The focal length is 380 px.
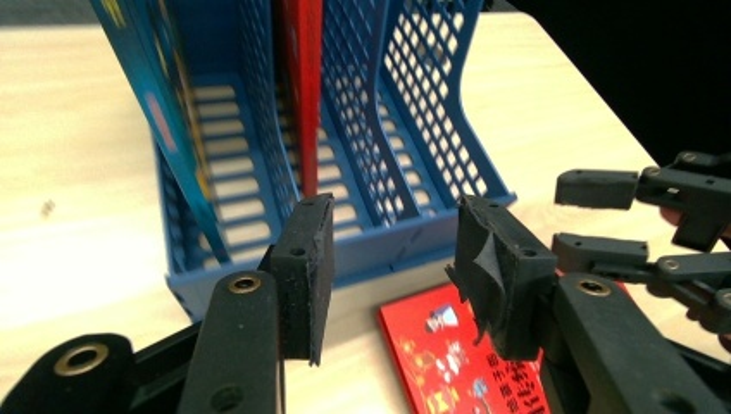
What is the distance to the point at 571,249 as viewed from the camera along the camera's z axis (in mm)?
182

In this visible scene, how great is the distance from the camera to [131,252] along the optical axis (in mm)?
295

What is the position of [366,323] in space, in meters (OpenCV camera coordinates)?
(0.001, 0.097, 0.312)

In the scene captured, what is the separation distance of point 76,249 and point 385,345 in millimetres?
254

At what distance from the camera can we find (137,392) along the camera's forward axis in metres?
0.058

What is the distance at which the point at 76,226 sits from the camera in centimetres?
29.5

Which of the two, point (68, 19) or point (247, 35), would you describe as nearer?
point (247, 35)

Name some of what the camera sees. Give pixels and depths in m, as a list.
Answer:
- flat red book (449, 354): 0.287 m

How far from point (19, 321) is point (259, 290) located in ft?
0.968

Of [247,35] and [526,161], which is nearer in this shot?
[247,35]

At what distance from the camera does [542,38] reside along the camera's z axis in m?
0.602

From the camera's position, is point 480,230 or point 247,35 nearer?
point 480,230

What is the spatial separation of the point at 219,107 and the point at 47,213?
0.566ft

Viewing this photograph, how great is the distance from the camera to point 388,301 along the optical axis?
326mm

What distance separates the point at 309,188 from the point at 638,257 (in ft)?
0.783

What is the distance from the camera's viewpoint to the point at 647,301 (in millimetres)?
391

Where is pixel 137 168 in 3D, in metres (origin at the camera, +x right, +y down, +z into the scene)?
(-0.202, -0.034, 0.331)

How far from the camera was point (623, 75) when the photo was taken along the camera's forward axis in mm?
1135
